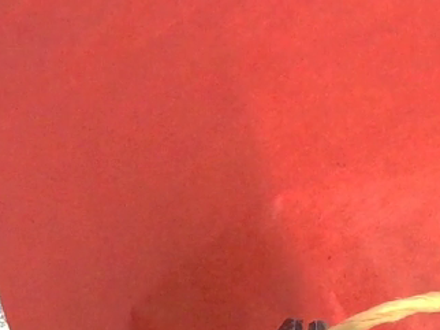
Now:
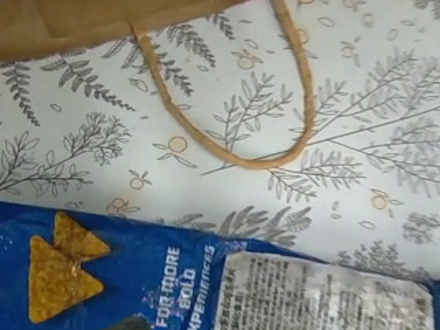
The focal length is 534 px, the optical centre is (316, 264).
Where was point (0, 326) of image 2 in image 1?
out of view
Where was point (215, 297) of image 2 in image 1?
out of view
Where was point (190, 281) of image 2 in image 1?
out of view
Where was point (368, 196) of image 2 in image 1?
out of view
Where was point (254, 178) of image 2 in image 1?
out of view
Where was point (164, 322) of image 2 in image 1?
out of view
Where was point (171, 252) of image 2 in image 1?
out of view
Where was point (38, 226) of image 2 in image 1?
out of view
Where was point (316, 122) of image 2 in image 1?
out of view
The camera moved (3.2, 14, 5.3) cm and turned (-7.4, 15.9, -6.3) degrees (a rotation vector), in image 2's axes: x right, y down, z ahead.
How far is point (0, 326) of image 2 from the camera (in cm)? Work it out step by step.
Match in image 1: out of view, so can't triangulate
Estimated depth ≈ 20.8 cm
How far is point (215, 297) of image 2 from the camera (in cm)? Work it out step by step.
Match in image 1: out of view, so can't triangulate
Estimated depth ≈ 23.5 cm
